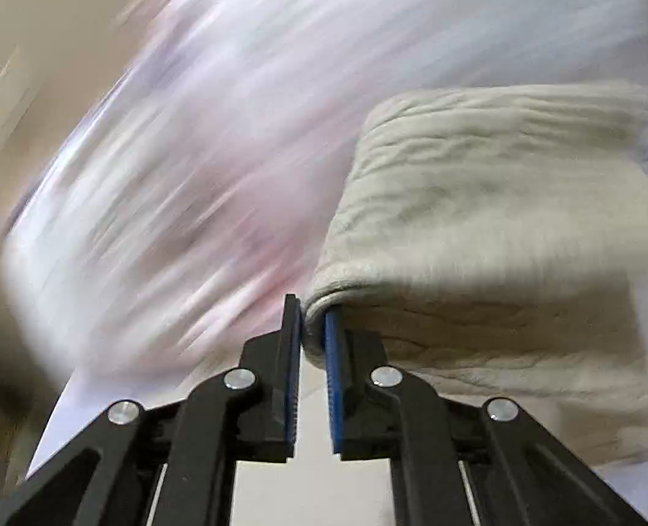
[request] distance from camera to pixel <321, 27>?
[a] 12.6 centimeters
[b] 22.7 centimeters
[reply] b
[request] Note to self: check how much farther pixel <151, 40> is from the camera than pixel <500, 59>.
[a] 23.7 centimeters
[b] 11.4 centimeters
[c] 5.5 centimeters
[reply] b
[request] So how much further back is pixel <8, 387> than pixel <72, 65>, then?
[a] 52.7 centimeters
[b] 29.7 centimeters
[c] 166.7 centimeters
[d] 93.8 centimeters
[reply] a
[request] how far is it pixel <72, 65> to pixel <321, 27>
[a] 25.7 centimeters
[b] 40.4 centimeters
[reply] b
